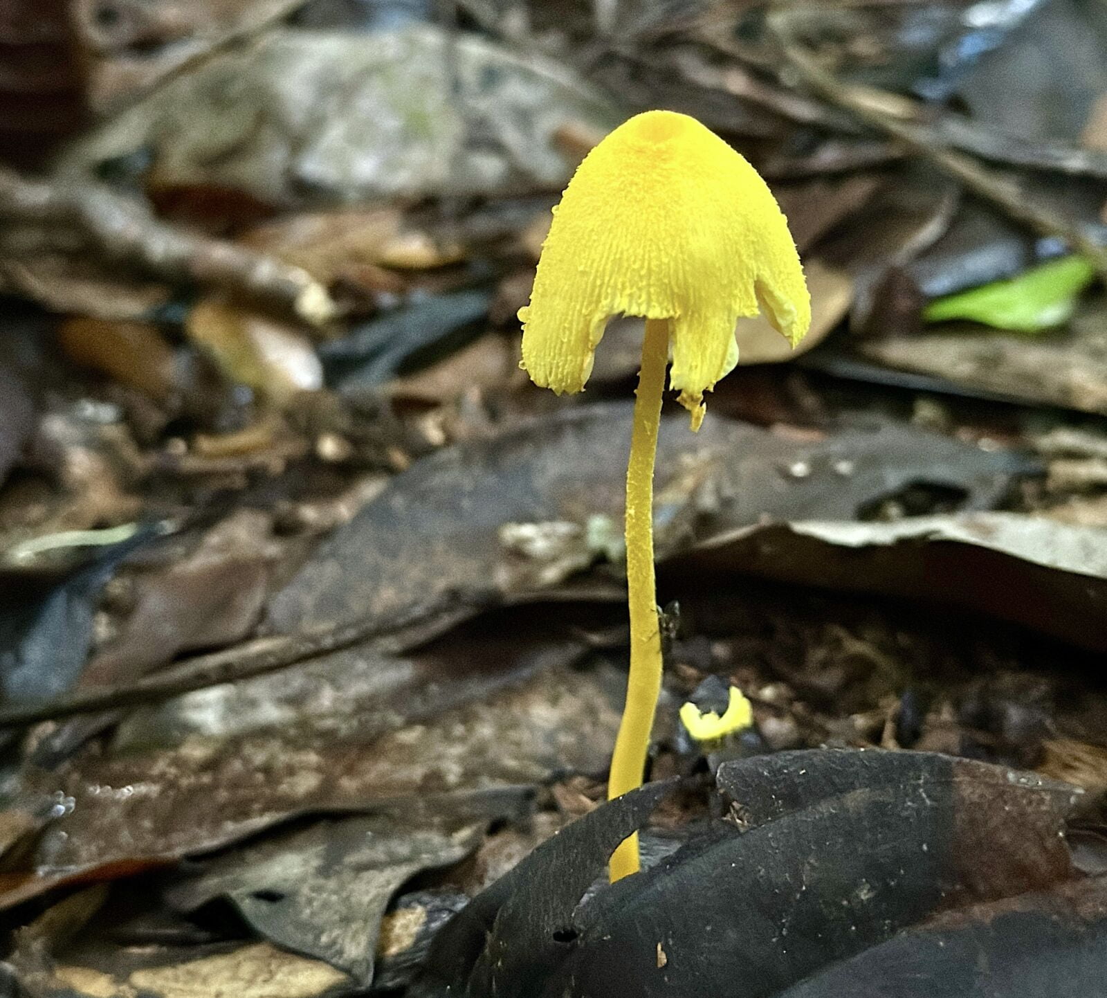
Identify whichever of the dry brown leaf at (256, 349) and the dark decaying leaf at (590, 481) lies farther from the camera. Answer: the dry brown leaf
